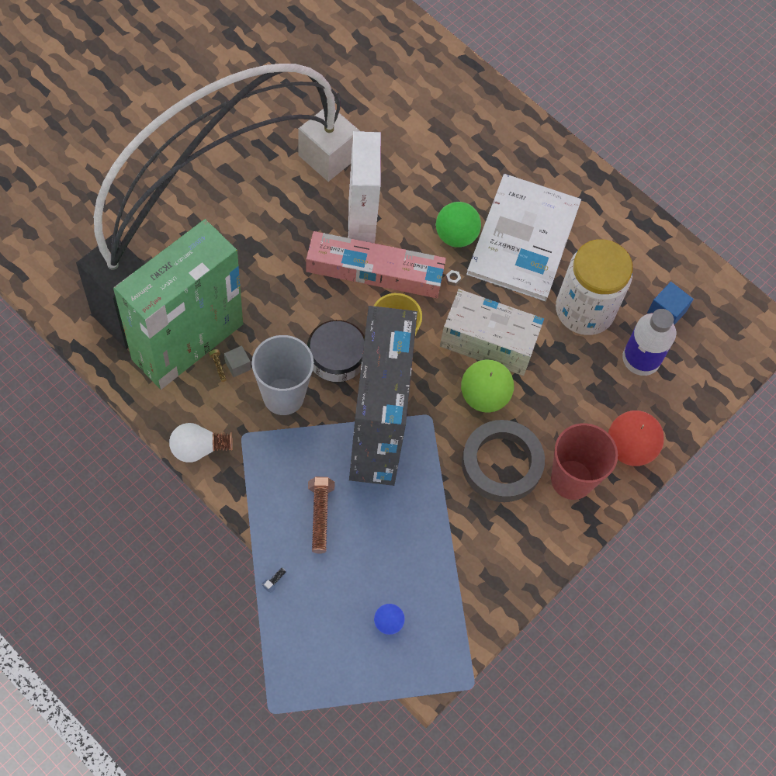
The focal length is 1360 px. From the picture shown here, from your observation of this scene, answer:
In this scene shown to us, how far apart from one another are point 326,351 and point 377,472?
19.7 cm

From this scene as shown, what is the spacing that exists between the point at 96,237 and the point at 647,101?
1746 mm

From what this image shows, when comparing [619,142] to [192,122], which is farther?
[619,142]

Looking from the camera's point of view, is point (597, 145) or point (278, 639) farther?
point (597, 145)

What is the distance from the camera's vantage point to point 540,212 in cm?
204.7

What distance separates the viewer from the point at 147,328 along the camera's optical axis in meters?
1.732

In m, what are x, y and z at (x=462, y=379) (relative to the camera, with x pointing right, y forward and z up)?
(0.104, 1.893, 0.011)

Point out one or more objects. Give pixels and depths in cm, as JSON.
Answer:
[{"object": "box", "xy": [382, 395], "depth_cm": 168.1}, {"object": "bolt", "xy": [320, 511], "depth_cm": 181.9}]

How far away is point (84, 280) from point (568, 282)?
2.185 feet

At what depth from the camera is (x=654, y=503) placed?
2741mm

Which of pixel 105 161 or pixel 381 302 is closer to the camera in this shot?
pixel 381 302

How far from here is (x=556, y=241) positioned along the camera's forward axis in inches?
79.81

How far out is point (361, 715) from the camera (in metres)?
2.532

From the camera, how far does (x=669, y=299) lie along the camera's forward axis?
1.966 meters

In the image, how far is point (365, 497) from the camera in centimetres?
185.6

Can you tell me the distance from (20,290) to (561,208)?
807 millimetres

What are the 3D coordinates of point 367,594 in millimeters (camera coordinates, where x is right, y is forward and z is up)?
(-27, 1800, -274)

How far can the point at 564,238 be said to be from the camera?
79.93 inches
